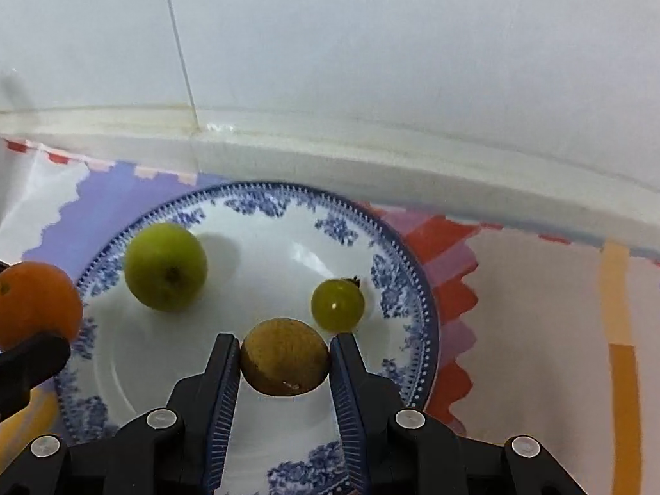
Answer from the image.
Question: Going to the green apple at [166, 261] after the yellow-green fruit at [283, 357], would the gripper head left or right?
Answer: left

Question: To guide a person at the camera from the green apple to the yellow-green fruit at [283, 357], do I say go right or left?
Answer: right

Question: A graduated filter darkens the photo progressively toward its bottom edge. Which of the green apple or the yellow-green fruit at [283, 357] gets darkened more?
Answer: the yellow-green fruit

